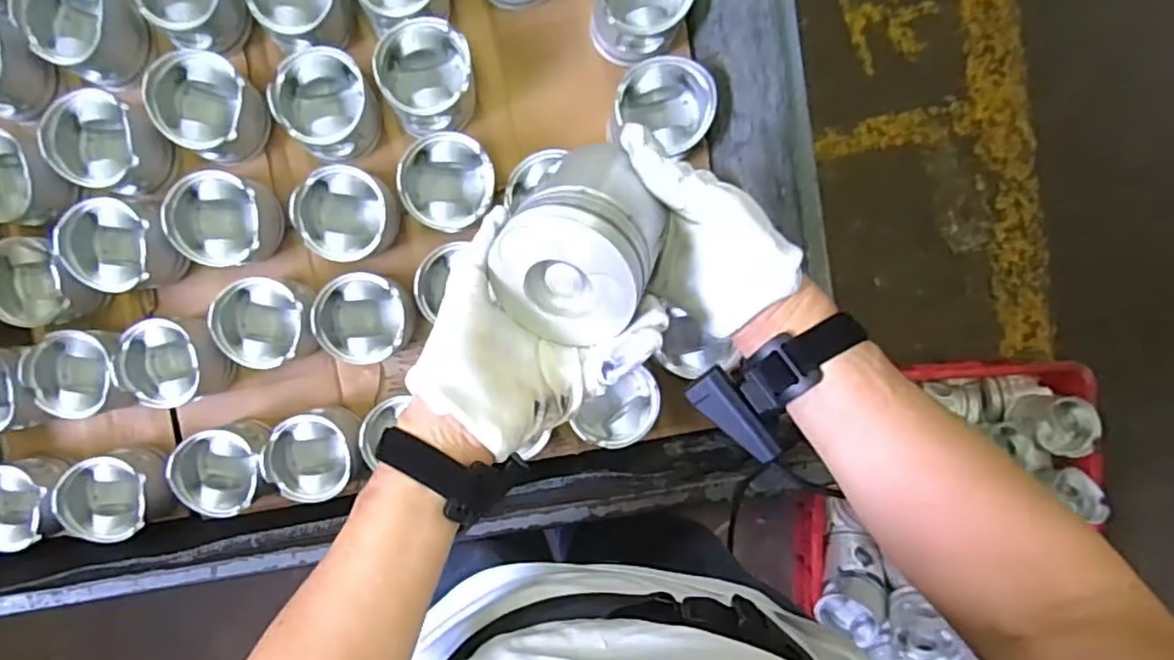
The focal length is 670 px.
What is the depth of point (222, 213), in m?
0.658
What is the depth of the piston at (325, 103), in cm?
68.2
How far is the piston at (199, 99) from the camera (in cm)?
68.5
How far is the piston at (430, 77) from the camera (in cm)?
69.1
